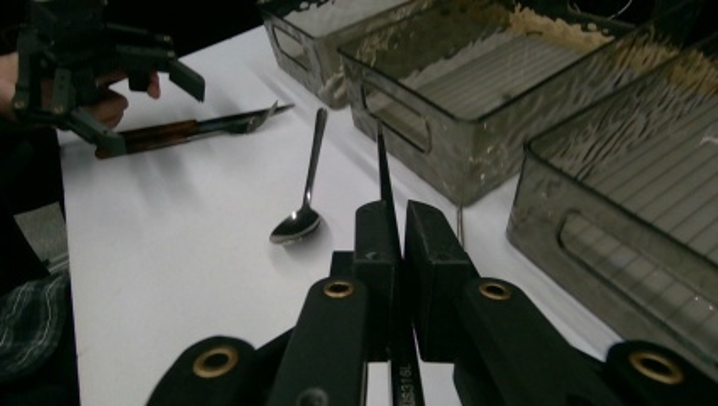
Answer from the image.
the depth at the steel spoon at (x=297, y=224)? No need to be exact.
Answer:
approx. 0.27 metres
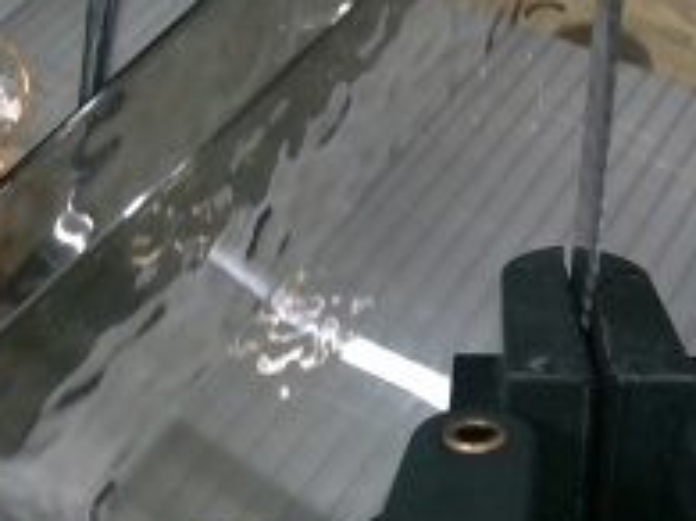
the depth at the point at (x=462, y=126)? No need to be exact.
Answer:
approx. 0.29 metres
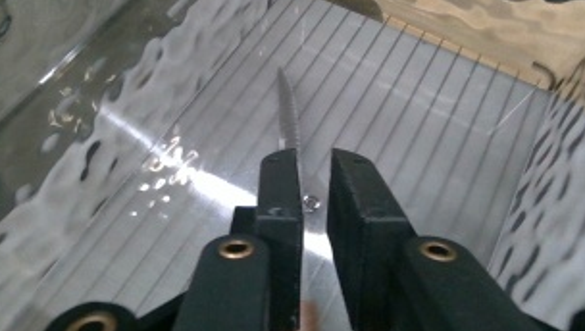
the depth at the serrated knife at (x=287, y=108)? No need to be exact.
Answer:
approx. 0.20 metres
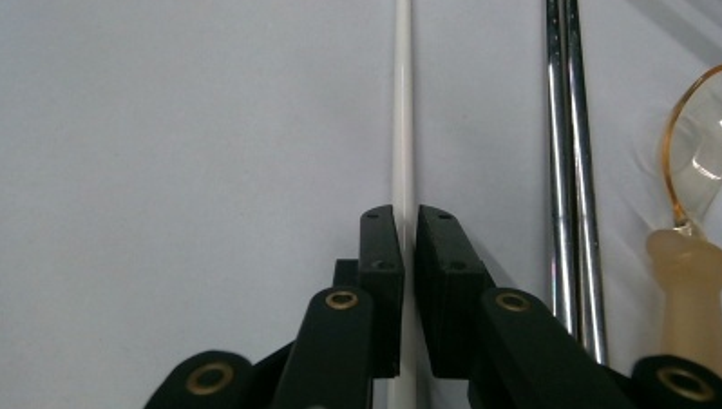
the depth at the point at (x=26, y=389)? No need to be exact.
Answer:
approx. 0.11 metres
